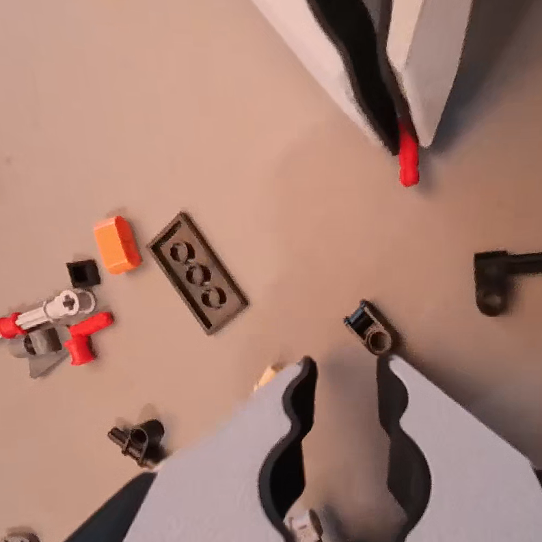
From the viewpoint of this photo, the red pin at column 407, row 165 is 5.4 inches away.
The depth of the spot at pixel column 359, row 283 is 6.0 inches.
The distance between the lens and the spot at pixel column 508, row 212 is 5.4 inches.
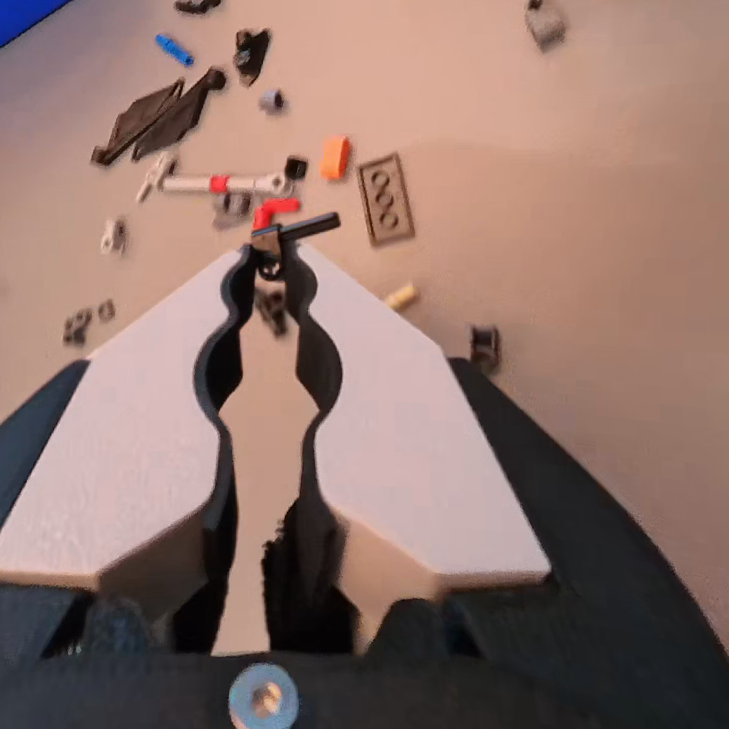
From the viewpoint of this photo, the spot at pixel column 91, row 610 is 2.3 inches away.
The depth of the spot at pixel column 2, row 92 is 10.9 inches.
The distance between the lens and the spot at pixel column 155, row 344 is 3.7 inches.
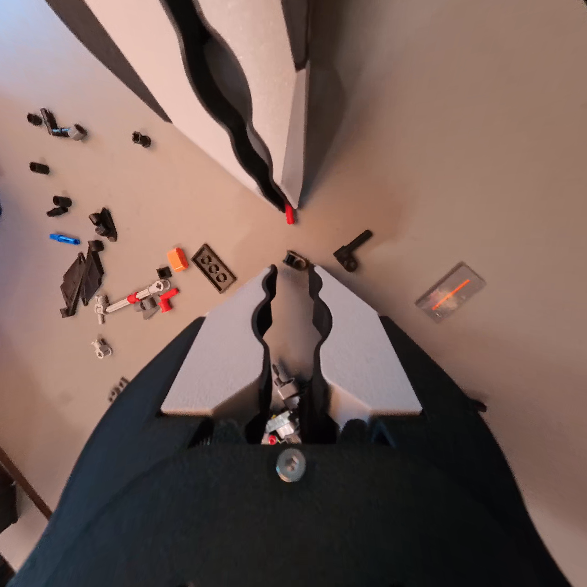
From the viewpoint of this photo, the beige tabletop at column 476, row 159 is 4.8 inches away.
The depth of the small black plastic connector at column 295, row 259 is 6.0 inches.
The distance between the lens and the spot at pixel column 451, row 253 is 5.3 inches.
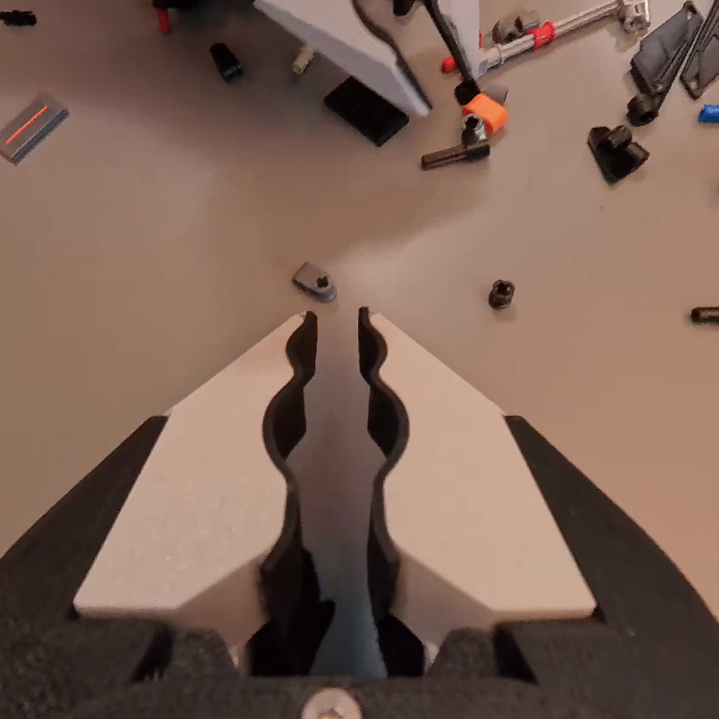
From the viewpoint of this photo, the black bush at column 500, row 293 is 6.8 inches away.
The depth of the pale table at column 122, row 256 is 7.7 inches.
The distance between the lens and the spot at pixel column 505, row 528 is 2.9 inches.
